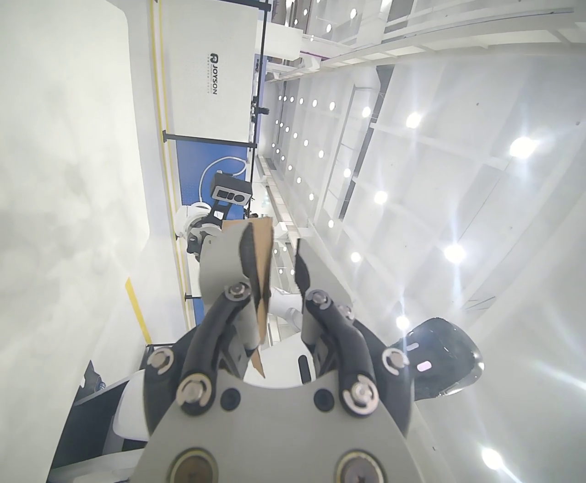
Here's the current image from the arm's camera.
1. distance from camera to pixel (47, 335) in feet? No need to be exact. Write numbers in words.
one foot
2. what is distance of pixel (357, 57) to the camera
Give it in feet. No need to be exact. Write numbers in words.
sixteen feet
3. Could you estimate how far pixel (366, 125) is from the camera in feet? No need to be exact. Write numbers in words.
nineteen feet
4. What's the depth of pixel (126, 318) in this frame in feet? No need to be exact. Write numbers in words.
six feet
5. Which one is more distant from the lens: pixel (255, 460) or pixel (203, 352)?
pixel (203, 352)
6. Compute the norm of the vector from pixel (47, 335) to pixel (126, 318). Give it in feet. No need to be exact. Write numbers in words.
six feet
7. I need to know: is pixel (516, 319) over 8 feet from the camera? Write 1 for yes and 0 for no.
1
